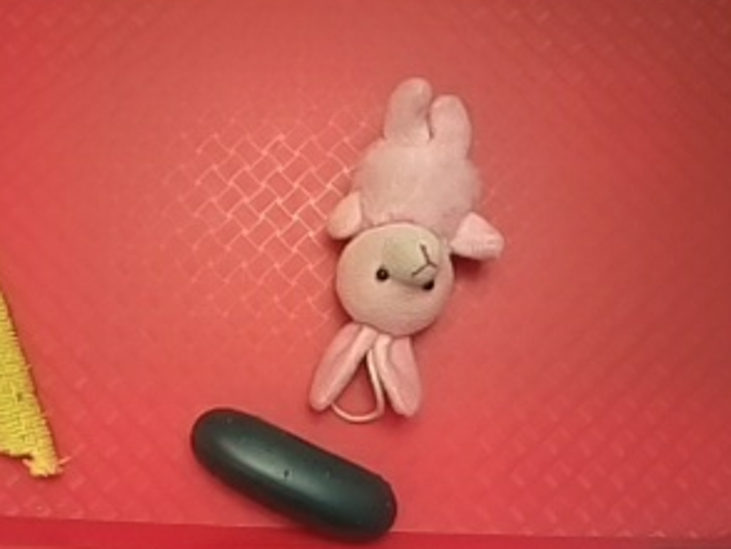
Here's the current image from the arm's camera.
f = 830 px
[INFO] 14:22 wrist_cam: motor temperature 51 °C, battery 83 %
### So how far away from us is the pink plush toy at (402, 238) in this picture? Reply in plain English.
I'd say 28.1 centimeters.

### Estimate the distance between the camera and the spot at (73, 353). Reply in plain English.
28.5 centimeters from the camera.

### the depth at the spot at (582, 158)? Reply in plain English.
That's 31.8 centimeters.

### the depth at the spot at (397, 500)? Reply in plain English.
The spot at (397, 500) sits about 28.8 centimeters away.

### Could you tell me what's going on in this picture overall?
A pink stuffed animal with long ears and a loop on its head lies upside down in the view on a red surface with a woven-looking texture. Below it is a smooth, dark green, rounded oblong object. A bit of yellow fabric pokes in from the left edge.

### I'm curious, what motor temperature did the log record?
51 °C

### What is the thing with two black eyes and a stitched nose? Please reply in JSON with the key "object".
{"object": "plush toy"}

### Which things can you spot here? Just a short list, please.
Plush animal, dark green oblong object, yellow fabric

